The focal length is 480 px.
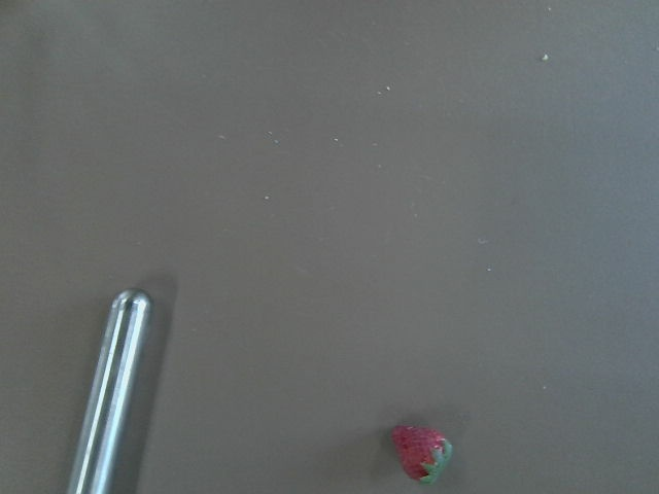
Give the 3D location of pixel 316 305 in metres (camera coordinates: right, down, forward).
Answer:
(-0.008, 0.034, 0.296)

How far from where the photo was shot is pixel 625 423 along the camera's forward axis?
0.993 feet

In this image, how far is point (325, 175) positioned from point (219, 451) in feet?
0.592

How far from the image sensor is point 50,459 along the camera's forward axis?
284 mm

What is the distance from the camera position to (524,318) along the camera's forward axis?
302 mm

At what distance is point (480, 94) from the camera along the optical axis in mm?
305

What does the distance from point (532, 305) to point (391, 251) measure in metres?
0.096

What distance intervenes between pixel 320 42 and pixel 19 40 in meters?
0.186

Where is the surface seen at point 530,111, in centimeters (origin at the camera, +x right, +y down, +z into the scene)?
(12.8, -8.8, 30.6)

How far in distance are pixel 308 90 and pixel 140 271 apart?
152 millimetres

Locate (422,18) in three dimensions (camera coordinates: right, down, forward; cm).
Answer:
(5.9, -14.8, 30.5)

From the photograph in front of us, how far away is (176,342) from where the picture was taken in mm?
291

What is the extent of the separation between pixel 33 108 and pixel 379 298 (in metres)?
0.242

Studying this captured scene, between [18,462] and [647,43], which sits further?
[647,43]

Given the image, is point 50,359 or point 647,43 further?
point 647,43

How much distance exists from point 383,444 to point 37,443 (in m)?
0.208

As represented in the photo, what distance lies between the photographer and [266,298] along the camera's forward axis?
0.965 ft

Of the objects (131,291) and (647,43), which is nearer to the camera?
(131,291)

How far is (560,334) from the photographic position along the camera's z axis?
0.992 feet

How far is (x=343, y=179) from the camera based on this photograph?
0.299 m

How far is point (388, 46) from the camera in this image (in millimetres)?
303
